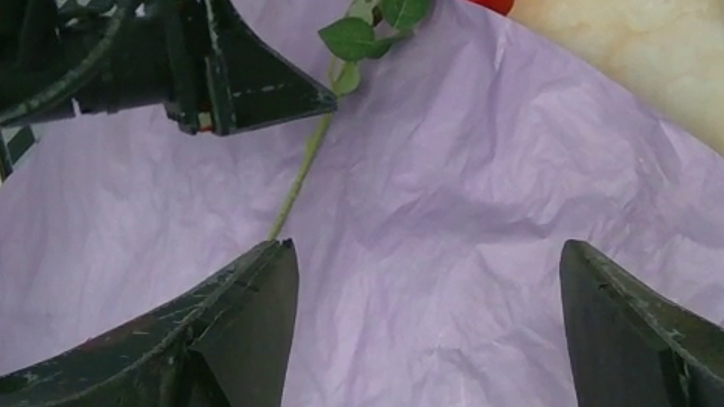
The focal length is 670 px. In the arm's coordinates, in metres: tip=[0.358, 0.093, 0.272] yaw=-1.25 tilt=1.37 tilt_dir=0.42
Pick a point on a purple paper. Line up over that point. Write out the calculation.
Purple paper: at (497, 156)
Spot straight below the gripper: (634, 397)
Offset right in the image ≈ -0.061 m
Offset up in the image ≈ 0.145 m
Image right, in the arm's axes = (cos(yaw), sin(yaw)) = (cos(-1.25), sin(-1.25)) = (0.315, -0.949)
Image up, in the arm's axes = (-sin(yaw), cos(yaw)) = (0.949, 0.315)
Move = offset right × image right + offset up × image up = -0.061 × (0.315, -0.949) + 0.145 × (0.949, 0.315) = (0.118, 0.104) m
Goal = tip + move = (0.358, 0.093) + (0.118, 0.104) = (0.476, 0.197) m
Distance to move = √(0.118² + 0.104²) = 0.157 m
Lined up before moving (within 0.02 m)? 0.157 ≥ 0.02, so no
